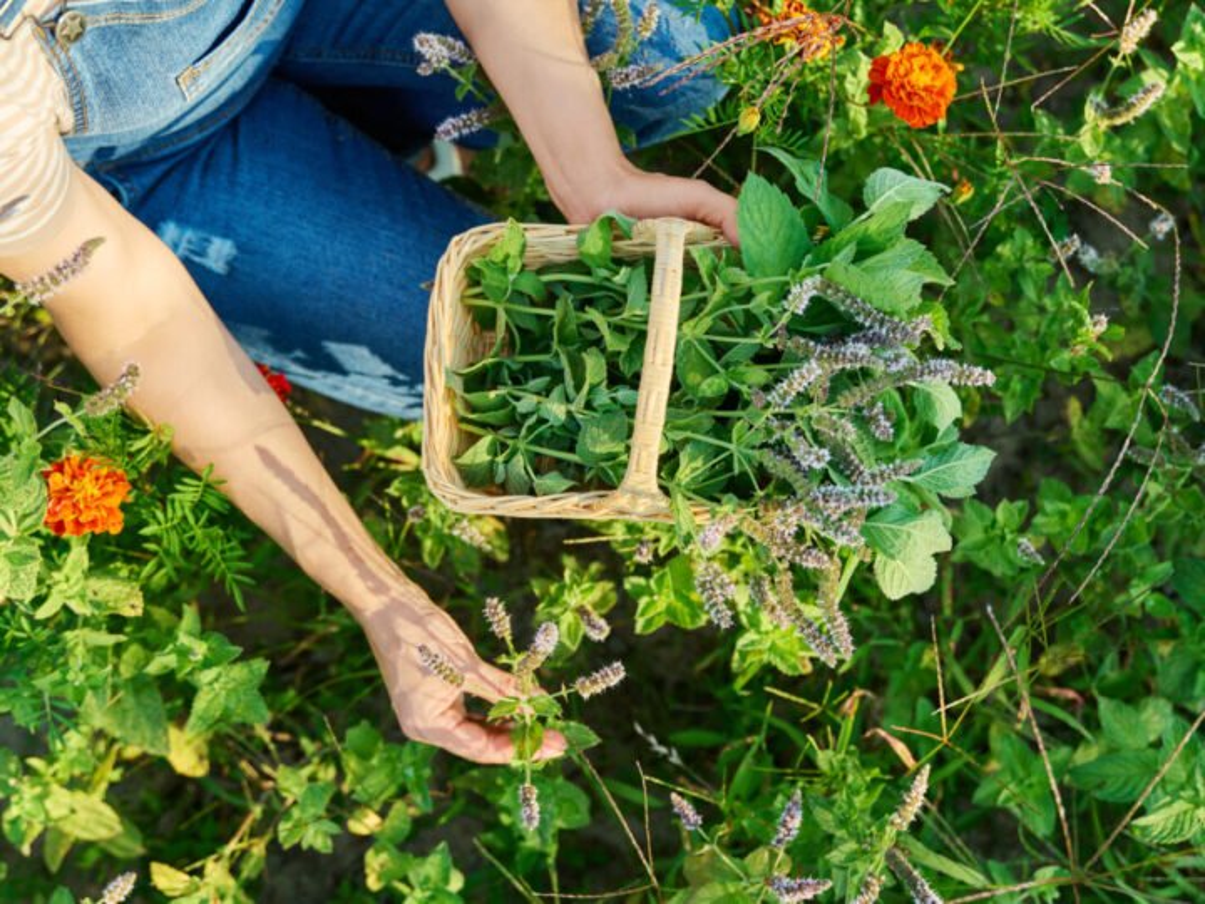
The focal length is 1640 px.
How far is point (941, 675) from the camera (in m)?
1.575
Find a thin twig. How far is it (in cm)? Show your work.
Location: (1038, 739)
Edges: (988, 605), (1075, 869)
Apparent size = sqrt((1075 - 988)**2 + (869 - 605)**2) = 278 px
Real size ~ 23.4 cm
Depth = focal length * real size / apparent size = 1640 * 23.4 / 278 = 138.0 cm
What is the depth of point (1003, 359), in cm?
144.3
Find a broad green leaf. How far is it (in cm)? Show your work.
Location: (770, 230)
Edges: (752, 174), (784, 275)
Apparent size = sqrt((784 - 752)**2 + (275 - 174)**2) = 106 px
Real size ~ 7.3 cm
Depth = focal length * real size / apparent size = 1640 * 7.3 / 106 = 112.9 cm
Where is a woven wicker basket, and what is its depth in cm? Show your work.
Location: (472, 345)
Edges: (469, 513), (650, 221)
Apparent size = sqrt((650 - 469)**2 + (513 - 221)**2) = 344 px
Real size ~ 24.7 cm
Depth = focal length * real size / apparent size = 1640 * 24.7 / 344 = 117.8 cm
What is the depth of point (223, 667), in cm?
134.3
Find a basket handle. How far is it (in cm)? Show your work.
Location: (656, 352)
Edges: (640, 493), (673, 218)
Apparent size = sqrt((673 - 640)**2 + (493 - 218)**2) = 277 px
Real size ~ 18.6 cm
Depth = focal length * real size / apparent size = 1640 * 18.6 / 277 = 110.1 cm
